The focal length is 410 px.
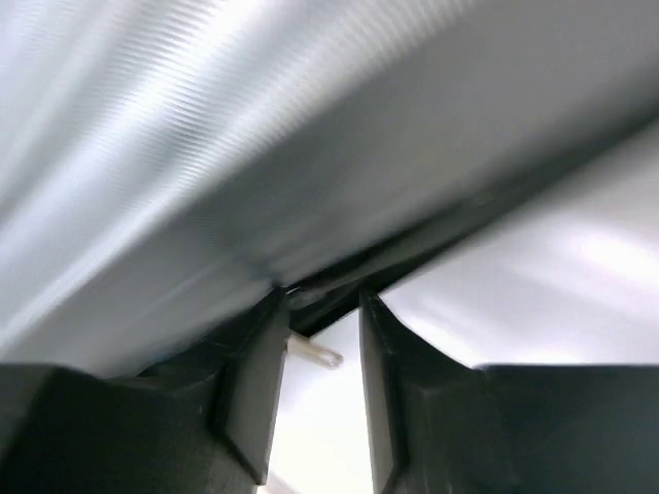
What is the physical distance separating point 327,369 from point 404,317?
0.269 feet

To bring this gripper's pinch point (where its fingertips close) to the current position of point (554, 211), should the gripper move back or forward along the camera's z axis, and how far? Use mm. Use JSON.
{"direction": "forward", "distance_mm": 85}

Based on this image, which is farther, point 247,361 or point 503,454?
point 247,361

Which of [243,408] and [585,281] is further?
[585,281]

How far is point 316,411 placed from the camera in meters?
0.333

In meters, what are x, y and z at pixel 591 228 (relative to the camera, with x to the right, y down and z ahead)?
(0.142, -0.009, 0.225)

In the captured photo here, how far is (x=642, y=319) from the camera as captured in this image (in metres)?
0.222

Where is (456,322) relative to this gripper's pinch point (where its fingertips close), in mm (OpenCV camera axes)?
(84, 33, 119)

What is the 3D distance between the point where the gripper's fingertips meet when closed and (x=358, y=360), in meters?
0.173

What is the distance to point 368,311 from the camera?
11.9 cm

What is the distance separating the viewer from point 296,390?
0.340m

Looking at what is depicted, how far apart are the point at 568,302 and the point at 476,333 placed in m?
0.059

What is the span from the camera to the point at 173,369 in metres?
0.073

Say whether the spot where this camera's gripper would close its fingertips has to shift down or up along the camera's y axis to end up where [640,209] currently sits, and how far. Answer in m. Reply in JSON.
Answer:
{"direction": "up", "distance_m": 0.038}

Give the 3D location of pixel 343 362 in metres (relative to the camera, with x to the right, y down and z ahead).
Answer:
(0.004, 0.092, 0.313)

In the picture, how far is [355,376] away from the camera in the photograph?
310 mm

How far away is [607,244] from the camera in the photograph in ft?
0.733

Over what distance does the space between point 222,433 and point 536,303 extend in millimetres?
229

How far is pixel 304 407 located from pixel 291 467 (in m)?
0.066

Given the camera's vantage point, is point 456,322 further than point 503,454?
Yes

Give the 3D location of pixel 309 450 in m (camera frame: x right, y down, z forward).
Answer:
(-0.025, 0.177, 0.344)

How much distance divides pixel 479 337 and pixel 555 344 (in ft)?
0.147

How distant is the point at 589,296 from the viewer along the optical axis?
0.761ft

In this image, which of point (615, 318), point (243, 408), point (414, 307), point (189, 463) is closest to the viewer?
point (189, 463)

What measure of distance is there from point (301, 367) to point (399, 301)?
0.355 ft

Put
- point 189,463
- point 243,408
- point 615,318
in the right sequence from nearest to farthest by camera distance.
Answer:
point 189,463, point 243,408, point 615,318

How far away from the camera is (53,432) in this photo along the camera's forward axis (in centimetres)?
3.1
